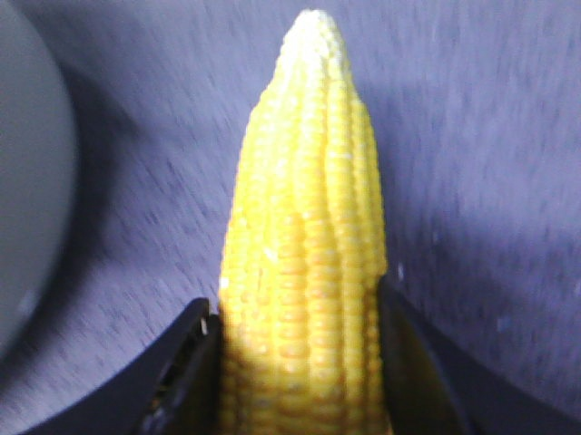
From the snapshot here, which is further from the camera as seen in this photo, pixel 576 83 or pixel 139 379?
pixel 576 83

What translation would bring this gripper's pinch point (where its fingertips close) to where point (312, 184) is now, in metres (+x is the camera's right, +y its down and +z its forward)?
(0.004, -0.038, 0.003)

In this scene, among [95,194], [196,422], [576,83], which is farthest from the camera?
[95,194]

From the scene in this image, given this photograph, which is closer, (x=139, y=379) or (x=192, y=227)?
(x=139, y=379)

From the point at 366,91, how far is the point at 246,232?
0.473 feet

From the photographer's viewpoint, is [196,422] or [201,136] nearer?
[196,422]

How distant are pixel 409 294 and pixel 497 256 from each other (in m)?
0.040

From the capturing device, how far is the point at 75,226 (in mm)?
244

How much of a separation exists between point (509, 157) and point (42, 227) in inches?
8.28

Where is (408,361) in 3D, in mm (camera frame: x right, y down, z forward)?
(22, 28, 81)

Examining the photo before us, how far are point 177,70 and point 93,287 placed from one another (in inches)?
5.20

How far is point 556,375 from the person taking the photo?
174mm

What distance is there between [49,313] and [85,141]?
9.8 cm

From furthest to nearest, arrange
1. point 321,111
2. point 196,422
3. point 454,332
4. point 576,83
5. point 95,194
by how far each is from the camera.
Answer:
1. point 95,194
2. point 576,83
3. point 454,332
4. point 321,111
5. point 196,422

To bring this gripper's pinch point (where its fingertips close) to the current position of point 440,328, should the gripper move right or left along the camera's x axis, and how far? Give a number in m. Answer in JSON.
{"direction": "right", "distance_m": 0.060}

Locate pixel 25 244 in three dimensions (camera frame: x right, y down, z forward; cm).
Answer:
(-10.9, 1.6, 18.8)

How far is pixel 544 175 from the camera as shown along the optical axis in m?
0.200

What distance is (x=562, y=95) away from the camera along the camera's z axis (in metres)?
0.211

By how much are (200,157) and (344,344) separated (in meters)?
0.167

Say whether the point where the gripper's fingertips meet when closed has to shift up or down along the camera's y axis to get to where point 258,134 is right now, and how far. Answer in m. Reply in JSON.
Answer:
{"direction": "up", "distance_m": 0.053}

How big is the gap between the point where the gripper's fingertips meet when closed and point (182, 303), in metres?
0.114

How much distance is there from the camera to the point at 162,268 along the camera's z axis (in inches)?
8.86

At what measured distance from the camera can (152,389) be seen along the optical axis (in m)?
0.074

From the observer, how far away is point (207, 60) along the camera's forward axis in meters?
0.264

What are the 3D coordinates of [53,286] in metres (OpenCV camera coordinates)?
(-0.123, 0.042, 0.235)

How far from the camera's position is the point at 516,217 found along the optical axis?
0.197 m

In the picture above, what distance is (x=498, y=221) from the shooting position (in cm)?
19.8
